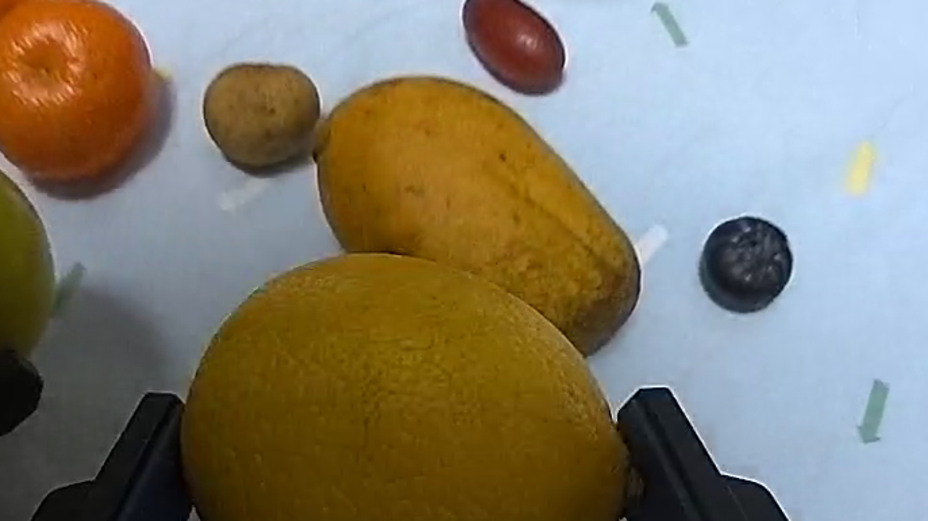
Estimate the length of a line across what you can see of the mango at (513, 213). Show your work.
Physical span ≈ 7.2 cm
Opposite edges: (319, 129), (637, 267)
Span in pixels = √((637 - 319)² + (267 - 129)²) = 347 px
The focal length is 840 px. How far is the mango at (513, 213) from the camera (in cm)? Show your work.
Distance from the camera = focal length · physical span / span in pixels = 840 · 7.2 / 347 = 17.4 cm
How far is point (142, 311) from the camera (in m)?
0.19
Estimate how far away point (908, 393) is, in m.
0.16
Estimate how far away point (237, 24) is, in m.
0.23
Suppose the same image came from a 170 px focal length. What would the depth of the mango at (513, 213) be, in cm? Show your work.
Distance from the camera = focal length · physical span / span in pixels = 170 · 7.2 / 347 = 3.5 cm
